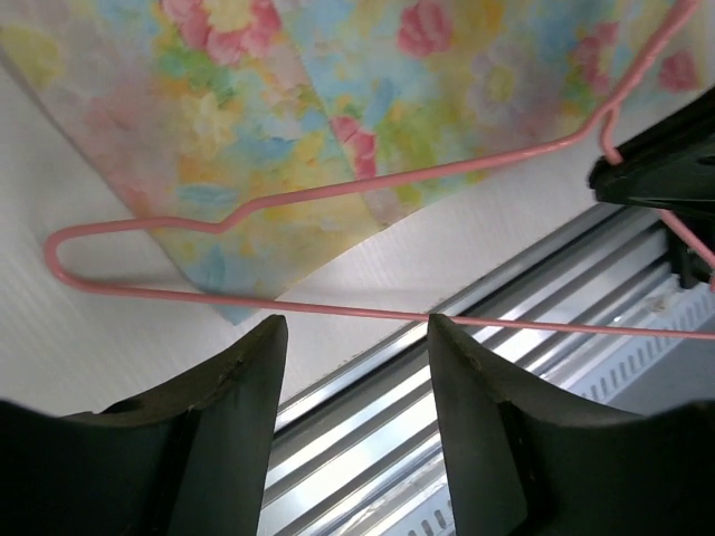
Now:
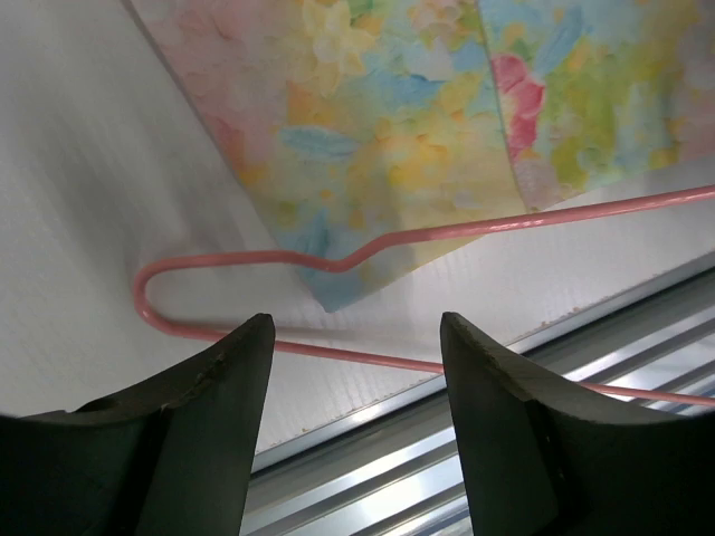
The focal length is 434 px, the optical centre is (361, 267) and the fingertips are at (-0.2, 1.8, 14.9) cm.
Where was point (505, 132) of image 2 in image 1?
[351, 170]
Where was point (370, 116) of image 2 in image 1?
[244, 171]
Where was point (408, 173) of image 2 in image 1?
[280, 209]
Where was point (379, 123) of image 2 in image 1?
[251, 175]
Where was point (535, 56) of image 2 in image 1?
[363, 115]
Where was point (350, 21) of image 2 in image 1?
[218, 106]
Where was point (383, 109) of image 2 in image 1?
[253, 165]
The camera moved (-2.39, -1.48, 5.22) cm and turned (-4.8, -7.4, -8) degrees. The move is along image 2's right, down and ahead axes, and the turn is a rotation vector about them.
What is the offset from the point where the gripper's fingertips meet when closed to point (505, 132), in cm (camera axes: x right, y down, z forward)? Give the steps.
Match in image 1: (351, 170)
Lens distortion: small
With the camera's turn undone = (351, 170) rotated by (4.8, 7.4, 8) degrees = (424, 134)
Parallax in x = 424 - 505 = -81 px
Pixels from centre = 424 - 361 = 63 px
Depth = (focal length * move right - pixels from centre * move ahead) / parallax = (434 * (-2.39) - 63 * 5.22) / (-81) = (-1037.26 - 328.86) / (-81) = -1366.12 / (-81) = 16.9 cm
Right of the camera = (x - centre x) * depth / focal length = (505 - 361) * 16.9 / 434 = 5.6 cm
Down from the camera = (y - centre y) * depth / focal length = (132 - 267) * 16.9 / 434 = -5.3 cm
Offset = (right, down, depth) - fingertips = (5.6, -5.3, 16.9) - (-0.2, 1.8, 14.9) = (5.8, -7.1, 2.0) cm
Between the fingers? no
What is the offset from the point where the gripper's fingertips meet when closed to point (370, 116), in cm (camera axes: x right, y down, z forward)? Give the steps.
Match in image 1: (244, 171)
Lens distortion: small
With the camera's turn undone = (244, 171) rotated by (4.8, 7.4, 8) degrees = (317, 123)
Parallax in x = 317 - 370 = -53 px
Pixels from centre = 317 - 361 = -44 px
Depth = (focal length * move right - pixels from centre * move ahead) / parallax = (434 * (-2.39) - (-44) * 5.22) / (-53) = (-1037.26 - (-229.68)) / (-53) = -807.58 / (-53) = 15.2 cm
Right of the camera = (x - centre x) * depth / focal length = (370 - 361) * 15.2 / 434 = 0.3 cm
Down from the camera = (y - centre y) * depth / focal length = (116 - 267) * 15.2 / 434 = -5.3 cm
Offset = (right, down, depth) - fingertips = (0.3, -5.3, 15.2) - (-0.2, 1.8, 14.9) = (0.5, -7.1, 0.3) cm
Between the fingers? no
